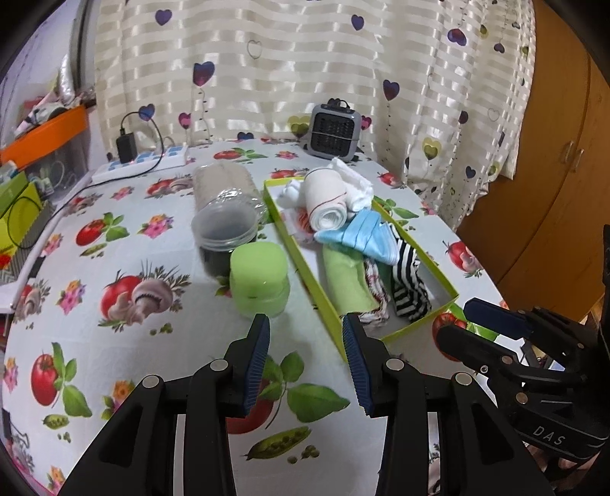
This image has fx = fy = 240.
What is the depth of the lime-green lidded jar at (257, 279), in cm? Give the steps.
Actual size ≈ 5.0 cm
Edges: (229, 279), (289, 279)
Apparent size = 289 - 229 = 60 px
Distance from the camera = focal length * actual size / apparent size = 240 * 5.0 / 60 = 20.0 cm
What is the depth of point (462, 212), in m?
0.82
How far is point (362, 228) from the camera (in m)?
0.23
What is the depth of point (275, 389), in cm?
17.6
